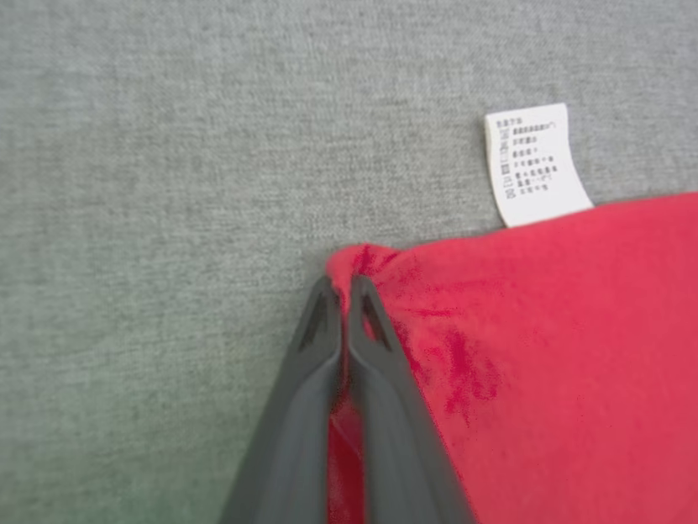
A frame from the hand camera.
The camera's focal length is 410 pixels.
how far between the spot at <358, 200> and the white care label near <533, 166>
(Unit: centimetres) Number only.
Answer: 4.9
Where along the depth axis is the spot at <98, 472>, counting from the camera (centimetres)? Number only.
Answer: 8.4
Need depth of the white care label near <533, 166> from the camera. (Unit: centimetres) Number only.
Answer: 10.8
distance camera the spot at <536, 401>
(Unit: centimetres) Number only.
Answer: 10.0
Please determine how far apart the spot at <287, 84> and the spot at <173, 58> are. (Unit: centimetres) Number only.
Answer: 2.7
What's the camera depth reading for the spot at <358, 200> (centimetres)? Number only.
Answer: 9.9
